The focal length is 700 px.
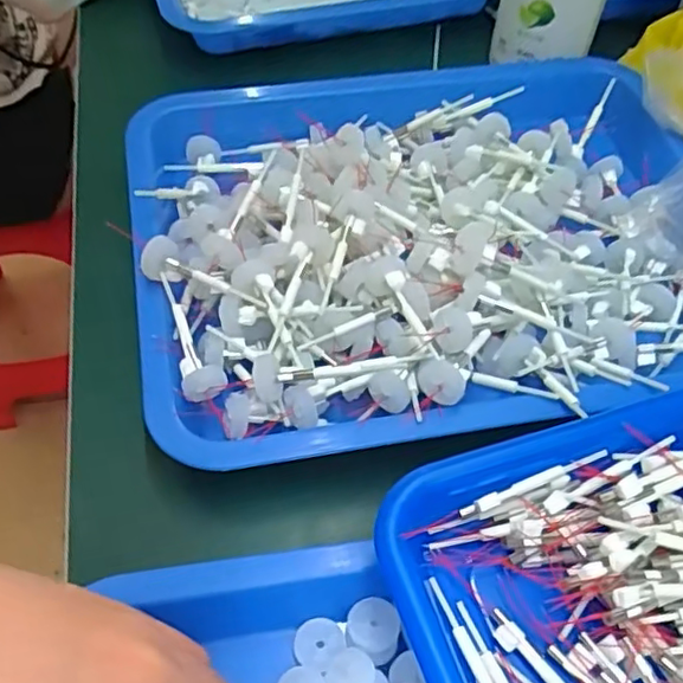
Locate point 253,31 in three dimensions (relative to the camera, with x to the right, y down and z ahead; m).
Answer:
(-0.062, -0.215, 0.527)

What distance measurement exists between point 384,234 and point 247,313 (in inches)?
3.26

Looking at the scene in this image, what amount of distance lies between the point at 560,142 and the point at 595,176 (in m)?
0.03

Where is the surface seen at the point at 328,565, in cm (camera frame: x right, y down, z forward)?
(-0.5, 9.0, 27.3)

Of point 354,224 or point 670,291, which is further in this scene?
point 670,291

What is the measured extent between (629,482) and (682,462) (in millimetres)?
24

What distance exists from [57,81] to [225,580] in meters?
0.74

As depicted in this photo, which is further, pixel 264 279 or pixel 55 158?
pixel 55 158

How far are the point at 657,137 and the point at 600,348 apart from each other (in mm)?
173

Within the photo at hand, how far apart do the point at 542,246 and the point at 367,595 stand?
0.21 metres

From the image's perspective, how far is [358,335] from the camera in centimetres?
34.3

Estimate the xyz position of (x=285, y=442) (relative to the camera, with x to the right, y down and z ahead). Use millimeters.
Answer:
(-25, 45, 308)

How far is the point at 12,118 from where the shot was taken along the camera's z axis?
77.3cm

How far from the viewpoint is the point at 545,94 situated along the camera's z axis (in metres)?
0.48

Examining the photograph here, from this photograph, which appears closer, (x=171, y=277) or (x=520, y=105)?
(x=171, y=277)

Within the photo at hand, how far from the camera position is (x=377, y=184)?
385 mm

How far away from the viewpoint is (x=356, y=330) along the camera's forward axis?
0.34 meters

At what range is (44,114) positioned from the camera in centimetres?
79.0

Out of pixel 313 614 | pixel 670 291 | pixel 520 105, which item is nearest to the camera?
pixel 313 614

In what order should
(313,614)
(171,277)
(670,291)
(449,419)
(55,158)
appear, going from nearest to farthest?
(313,614), (449,419), (171,277), (670,291), (55,158)

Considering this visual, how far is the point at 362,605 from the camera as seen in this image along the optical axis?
275 mm

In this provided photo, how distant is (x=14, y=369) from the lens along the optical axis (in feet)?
3.69

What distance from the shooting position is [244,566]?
27.1cm
